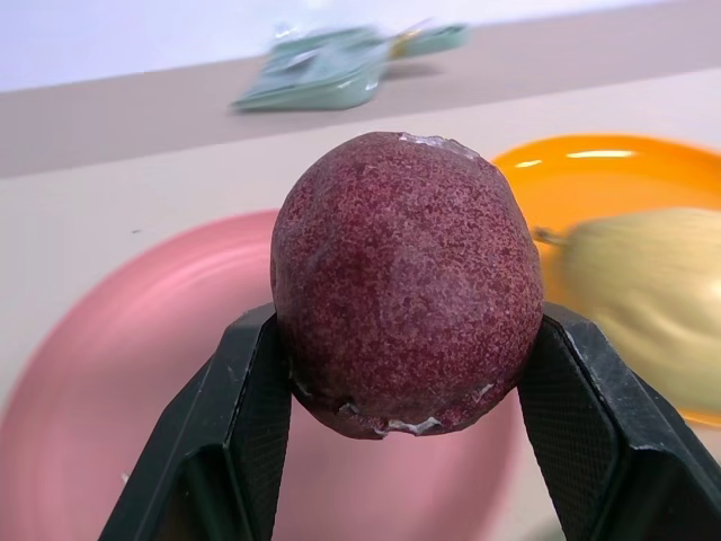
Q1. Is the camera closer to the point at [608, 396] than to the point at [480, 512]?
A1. yes

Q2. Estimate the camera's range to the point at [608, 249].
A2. 15.4 centimeters

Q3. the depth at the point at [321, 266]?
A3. 7.5 centimeters

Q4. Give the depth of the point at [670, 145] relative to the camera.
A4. 27.4 centimeters

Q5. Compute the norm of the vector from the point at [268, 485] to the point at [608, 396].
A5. 5.6 centimeters

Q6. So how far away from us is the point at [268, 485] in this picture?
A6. 7.6 centimeters

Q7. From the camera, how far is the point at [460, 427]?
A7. 8.1 centimeters

